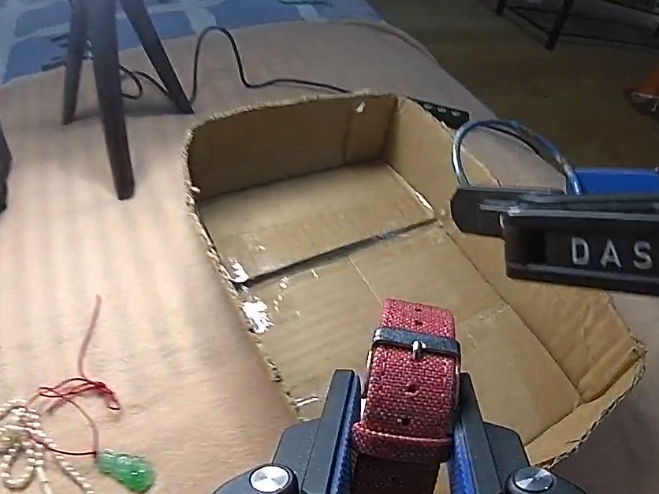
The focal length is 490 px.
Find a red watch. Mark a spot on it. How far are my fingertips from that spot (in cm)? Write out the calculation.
Where the fingertips would meet: pixel (396, 390), depth: about 13.1 cm
Red watch: pixel (402, 436), depth: about 9.7 cm
Forward = object depth - fingertip depth = 9.7 - 13.1 = -3.4 cm
Right of the fingertips: about 0.1 cm
Down from the fingertips: about 0.1 cm
Distance = sqrt(forward^2 + right^2 + down^2) = sqrt((-3.4)^2 + 0.1^2 + 0.1^2) = 3.4 cm
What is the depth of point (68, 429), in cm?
19.7
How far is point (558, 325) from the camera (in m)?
0.283
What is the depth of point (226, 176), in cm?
31.1
